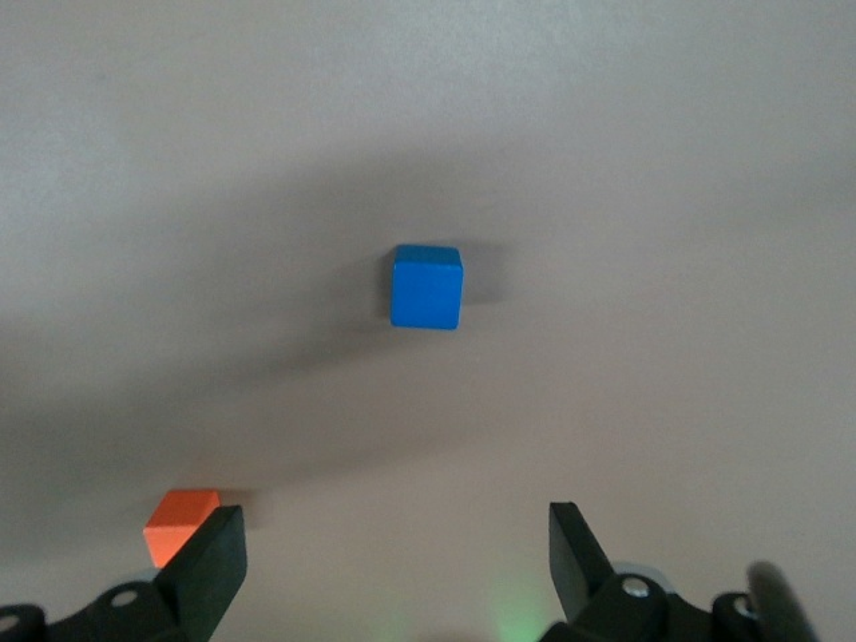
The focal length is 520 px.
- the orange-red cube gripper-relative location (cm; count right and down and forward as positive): (-21.0, +15.3, +28.3)
